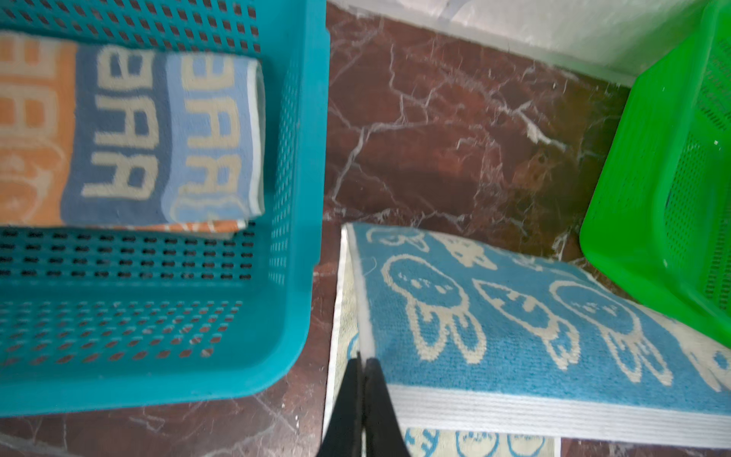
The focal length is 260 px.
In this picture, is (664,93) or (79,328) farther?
(664,93)

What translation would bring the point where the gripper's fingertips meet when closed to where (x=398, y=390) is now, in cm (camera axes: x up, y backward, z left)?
(-0.6, -0.2, -1.4)

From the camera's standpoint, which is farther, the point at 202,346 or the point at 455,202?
the point at 455,202

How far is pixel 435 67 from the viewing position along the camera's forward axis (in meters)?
0.309

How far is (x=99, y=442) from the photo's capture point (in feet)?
0.640

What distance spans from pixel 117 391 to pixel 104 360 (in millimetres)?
21

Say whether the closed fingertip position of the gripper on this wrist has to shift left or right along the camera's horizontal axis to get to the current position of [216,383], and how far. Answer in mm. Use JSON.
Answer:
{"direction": "left", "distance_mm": 72}

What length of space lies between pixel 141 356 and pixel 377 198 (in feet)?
0.692

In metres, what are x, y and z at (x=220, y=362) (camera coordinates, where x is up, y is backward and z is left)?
(-0.066, -0.134, 0.075)

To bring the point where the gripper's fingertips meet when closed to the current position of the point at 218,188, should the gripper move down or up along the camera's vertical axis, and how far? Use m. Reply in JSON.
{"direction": "up", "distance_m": 0.078}

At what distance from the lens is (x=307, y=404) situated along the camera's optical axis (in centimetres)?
23.2

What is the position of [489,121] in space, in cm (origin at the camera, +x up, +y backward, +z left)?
(12.3, -31.9, -15.6)

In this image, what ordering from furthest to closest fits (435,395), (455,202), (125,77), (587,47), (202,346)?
(587,47)
(455,202)
(125,77)
(202,346)
(435,395)

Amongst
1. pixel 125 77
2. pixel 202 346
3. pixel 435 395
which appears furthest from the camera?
pixel 125 77

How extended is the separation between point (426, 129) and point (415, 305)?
23.0 cm

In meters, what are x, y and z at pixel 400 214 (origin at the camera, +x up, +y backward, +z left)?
(0.013, -0.275, -0.038)

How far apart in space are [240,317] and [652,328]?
0.262 meters

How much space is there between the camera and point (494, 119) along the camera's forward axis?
321 mm

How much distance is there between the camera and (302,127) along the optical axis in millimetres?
154

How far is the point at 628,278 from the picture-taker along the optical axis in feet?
0.902

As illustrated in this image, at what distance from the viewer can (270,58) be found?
0.752 feet

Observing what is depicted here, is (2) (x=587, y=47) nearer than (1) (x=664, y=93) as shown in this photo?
No

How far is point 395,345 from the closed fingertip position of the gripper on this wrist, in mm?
17

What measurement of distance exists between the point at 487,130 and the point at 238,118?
277 millimetres

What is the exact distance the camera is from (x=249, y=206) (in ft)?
0.620

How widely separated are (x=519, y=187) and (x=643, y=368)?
0.227 meters

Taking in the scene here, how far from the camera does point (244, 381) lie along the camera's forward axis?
12.9 cm
